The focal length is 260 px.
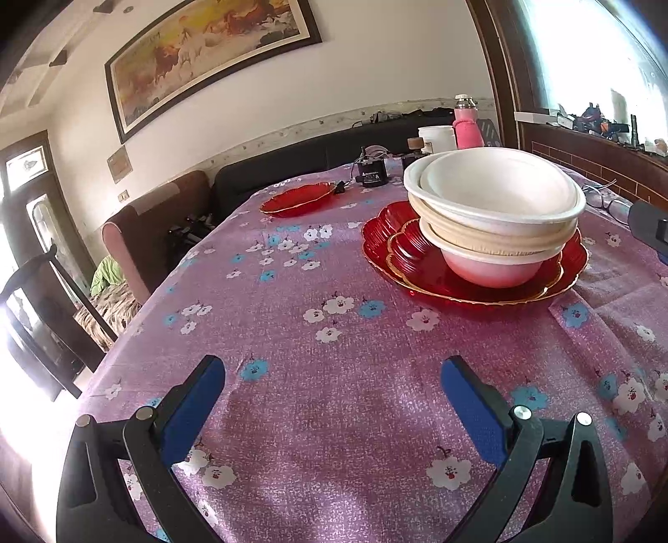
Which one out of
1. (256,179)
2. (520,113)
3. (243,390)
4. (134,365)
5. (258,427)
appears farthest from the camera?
(256,179)

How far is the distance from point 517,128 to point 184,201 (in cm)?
220.5

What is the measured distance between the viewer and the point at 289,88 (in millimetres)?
1405

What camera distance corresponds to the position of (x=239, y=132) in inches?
62.38

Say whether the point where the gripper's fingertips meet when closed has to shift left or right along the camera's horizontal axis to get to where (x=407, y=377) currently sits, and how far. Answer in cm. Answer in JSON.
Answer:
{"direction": "right", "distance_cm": 4.6}

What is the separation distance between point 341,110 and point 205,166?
1130 millimetres

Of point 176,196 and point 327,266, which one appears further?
point 176,196

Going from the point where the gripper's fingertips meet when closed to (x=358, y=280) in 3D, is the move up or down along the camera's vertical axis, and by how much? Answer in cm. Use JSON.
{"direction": "up", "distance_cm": 3.6}

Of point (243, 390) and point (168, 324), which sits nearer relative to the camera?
point (243, 390)

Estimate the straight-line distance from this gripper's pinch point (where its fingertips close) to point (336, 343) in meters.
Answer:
0.058

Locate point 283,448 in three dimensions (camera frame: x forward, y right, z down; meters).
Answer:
(0.122, -0.028, 0.095)

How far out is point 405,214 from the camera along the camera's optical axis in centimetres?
26.1

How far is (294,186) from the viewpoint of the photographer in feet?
2.314

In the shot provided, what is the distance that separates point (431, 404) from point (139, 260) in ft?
4.705

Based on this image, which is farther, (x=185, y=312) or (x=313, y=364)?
(x=185, y=312)

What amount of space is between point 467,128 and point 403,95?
1.276 meters

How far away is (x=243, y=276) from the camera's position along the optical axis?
0.315m

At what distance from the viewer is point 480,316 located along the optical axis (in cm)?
16.8

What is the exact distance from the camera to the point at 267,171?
5.096ft

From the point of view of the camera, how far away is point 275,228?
0.405 meters

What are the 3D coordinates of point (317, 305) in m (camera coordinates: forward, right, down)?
(0.232, -0.014, 0.021)

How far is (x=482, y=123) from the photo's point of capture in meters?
0.398

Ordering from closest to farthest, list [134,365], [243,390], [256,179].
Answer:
[243,390] → [134,365] → [256,179]

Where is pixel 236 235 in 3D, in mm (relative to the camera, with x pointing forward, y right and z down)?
(439, -176, -84)

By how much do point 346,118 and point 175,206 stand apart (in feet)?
4.215

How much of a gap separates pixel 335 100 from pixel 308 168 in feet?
1.870

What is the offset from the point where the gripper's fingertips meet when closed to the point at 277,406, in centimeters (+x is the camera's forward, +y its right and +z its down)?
(2.0, -3.6, 4.6)
